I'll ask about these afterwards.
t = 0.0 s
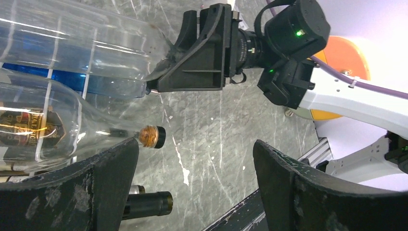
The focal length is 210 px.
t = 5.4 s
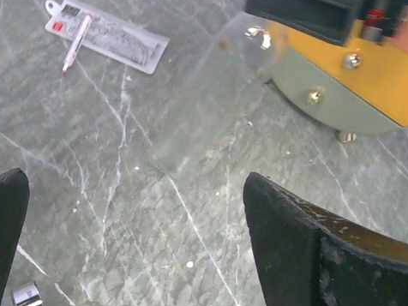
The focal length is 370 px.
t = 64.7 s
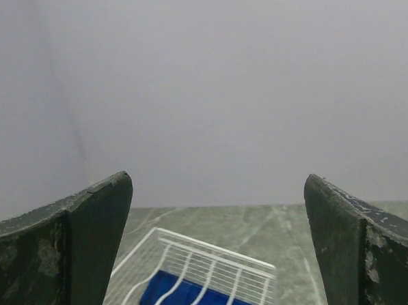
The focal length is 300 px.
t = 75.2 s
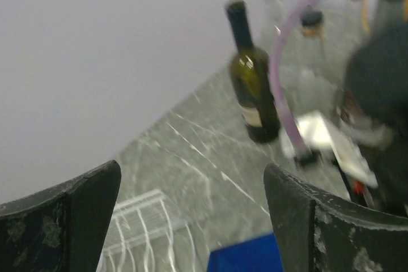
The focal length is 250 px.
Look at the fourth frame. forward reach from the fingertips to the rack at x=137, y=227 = 9.2cm.
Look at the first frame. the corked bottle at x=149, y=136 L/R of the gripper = Left.
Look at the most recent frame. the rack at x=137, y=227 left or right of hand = Left.
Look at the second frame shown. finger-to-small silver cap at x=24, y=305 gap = 23.4cm.
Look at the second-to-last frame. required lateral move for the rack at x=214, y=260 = Left.
